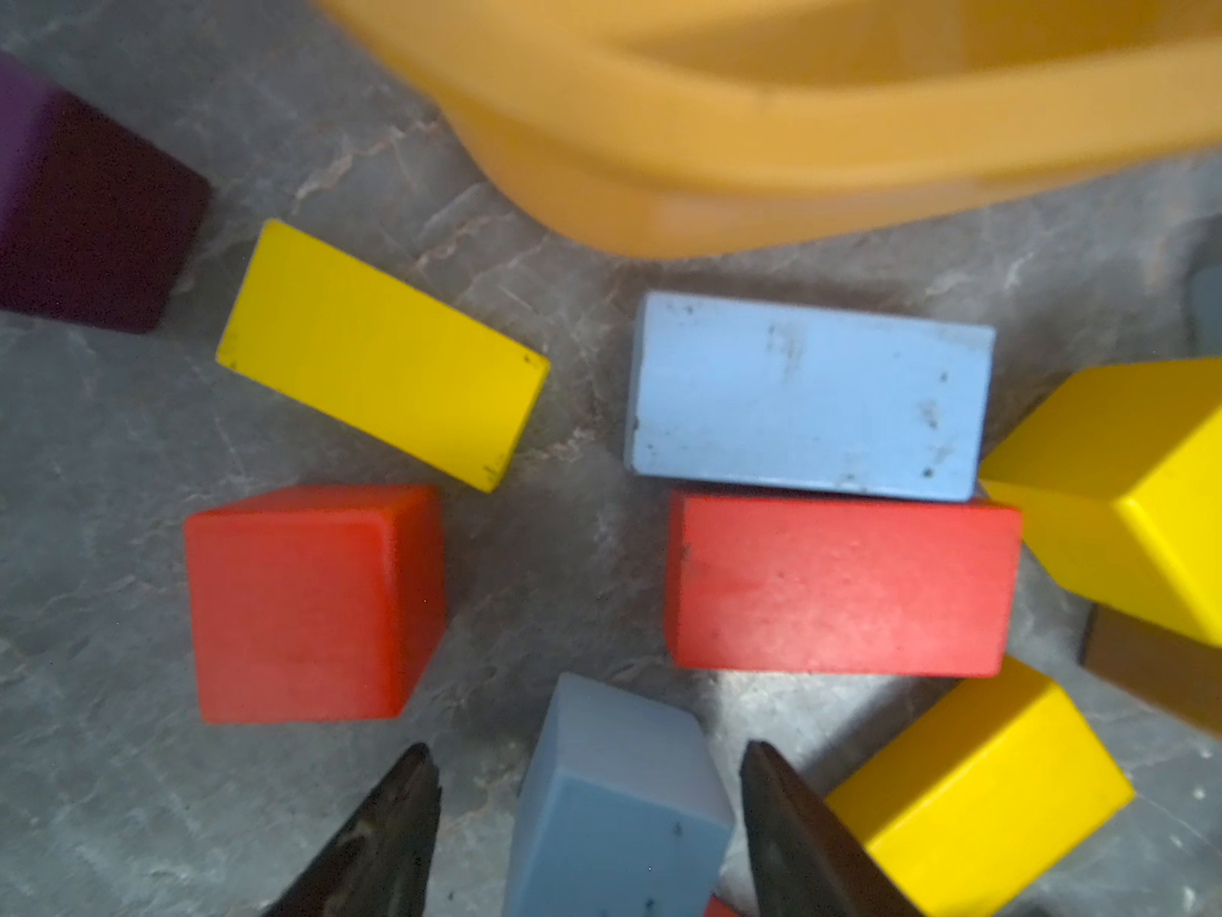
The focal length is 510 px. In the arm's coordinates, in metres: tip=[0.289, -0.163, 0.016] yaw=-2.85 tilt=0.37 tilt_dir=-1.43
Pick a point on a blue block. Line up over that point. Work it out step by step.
Blue block: pixel (625, 819)
Spot straight below the gripper: (589, 752)
Offset right in the picture ≈ 0.004 m
Offset up in the picture ≈ 0.003 m
Picture right, in the arm's axes = (cos(yaw), sin(yaw)) = (cos(-2.85), sin(-2.85)) = (-0.958, -0.287)
Picture up, in the arm's axes = (-sin(yaw), cos(yaw)) = (0.287, -0.958)
Move = offset right × picture right + offset up × picture up = 0.004 × (-0.958, -0.287) + 0.003 × (0.287, -0.958) = (-0.003, -0.004) m
Goal = tip + move = (0.289, -0.163) + (-0.003, -0.004) = (0.286, -0.167) m
Length of the move = √((-0.003)² + (-0.004)²) = 0.005 m
Already lined up (within 0.02 m)? 0.005 < 0.02, so yes
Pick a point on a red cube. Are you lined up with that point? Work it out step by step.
Red cube: pixel (803, 584)
Spot straight below the gripper: (589, 752)
Offset right in the picture ≈ 0.037 m
Offset up in the picture ≈ 0.031 m
Picture right, in the arm's axes = (cos(yaw), sin(yaw)) = (cos(-2.85), sin(-2.85)) = (-0.958, -0.287)
Picture up, in the arm's axes = (-sin(yaw), cos(yaw)) = (0.287, -0.958)
Move = offset right × picture right + offset up × picture up = 0.037 × (-0.958, -0.287) + 0.031 × (0.287, -0.958) = (-0.027, -0.040) m
Goal = tip + move = (0.289, -0.163) + (-0.027, -0.040) = (0.262, -0.203) m
Length of the move = √((-0.027)² + (-0.040)²) = 0.048 m
Lined up (within 0.02 m)? 0.048 ≥ 0.02, so no
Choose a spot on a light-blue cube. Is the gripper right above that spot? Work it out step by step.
Light-blue cube: pixel (778, 396)
Spot straight below the gripper: (589, 752)
Offset right in the picture ≈ 0.031 m
Offset up in the picture ≈ 0.062 m
Picture right, in the arm's axes = (cos(yaw), sin(yaw)) = (cos(-2.85), sin(-2.85)) = (-0.958, -0.287)
Picture up, in the arm's axes = (-sin(yaw), cos(yaw)) = (0.287, -0.958)
Move = offset right × picture right + offset up × picture up = 0.031 × (-0.958, -0.287) + 0.062 × (0.287, -0.958) = (-0.012, -0.068) m
Goal = tip + move = (0.289, -0.163) + (-0.012, -0.068) = (0.277, -0.231) m
Length of the move = √((-0.012)² + (-0.068)²) = 0.069 m
Lined up (within 0.02 m)? 0.069 ≥ 0.02, so no
